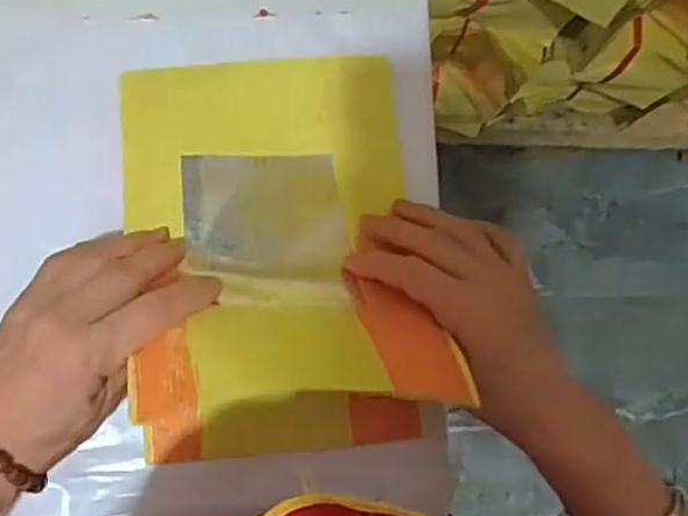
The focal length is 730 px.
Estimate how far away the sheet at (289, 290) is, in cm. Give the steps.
Edges: (296, 57), (296, 451)
True span ~ 20.0 cm
Span in pixels = 451 - 57 = 394 px
Depth = focal length * true span / span in pixels = 730 * 20.0 / 394 = 37.1 cm
